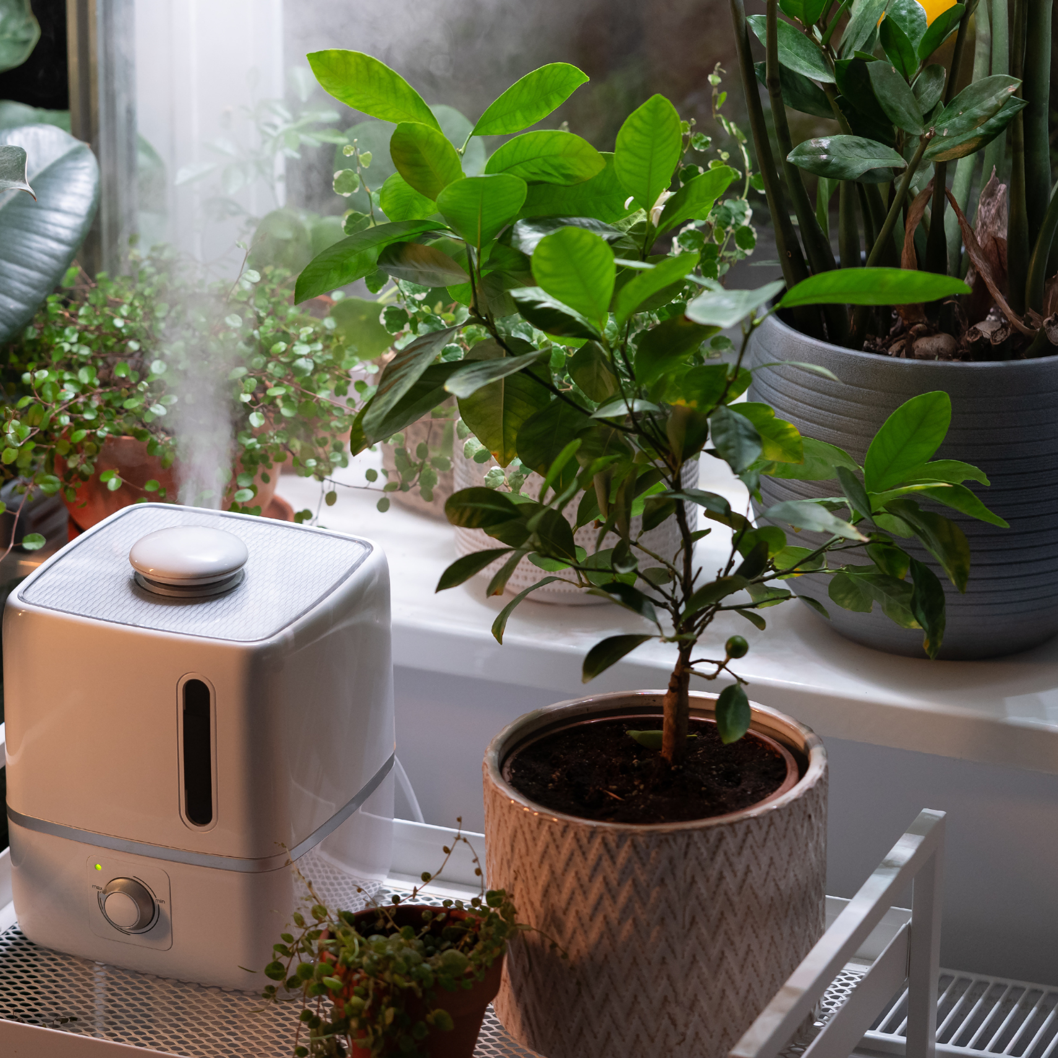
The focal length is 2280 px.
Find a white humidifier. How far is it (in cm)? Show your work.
Position in the image: (198, 737)
Opposite edges: (145, 970), (241, 518)
Size in the image = sqrt((241 - 145)**2 + (970 - 518)**2) = 462 px
Real size ~ 28.0 cm
Depth = focal length * real size / size in the image = 2280 * 28.0 / 462 = 138.2 cm
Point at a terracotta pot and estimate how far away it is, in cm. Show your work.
Position in the image: (136, 480)
Opposite edges: (57, 471), (291, 509)
Size in the image = sqrt((291 - 57)**2 + (509 - 471)**2) = 237 px
Real size ~ 18.5 cm
Depth = focal length * real size / size in the image = 2280 * 18.5 / 237 = 178.0 cm
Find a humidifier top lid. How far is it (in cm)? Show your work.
Position in the image: (201, 551)
Opposite edges: (17, 589), (363, 561)
Size in the image = sqrt((363 - 17)**2 + (589 - 561)**2) = 347 px
Real size ~ 21.5 cm
Depth = focal length * real size / size in the image = 2280 * 21.5 / 347 = 141.3 cm
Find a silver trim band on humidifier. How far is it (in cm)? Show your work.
Position in the image: (207, 855)
Opposite edges: (11, 824), (372, 792)
Size in the image = sqrt((372 - 11)**2 + (824 - 792)**2) = 362 px
Real size ~ 22.0 cm
Depth = focal length * real size / size in the image = 2280 * 22.0 / 362 = 138.6 cm
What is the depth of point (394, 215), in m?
1.339
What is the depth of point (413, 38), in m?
1.841
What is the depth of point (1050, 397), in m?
1.467
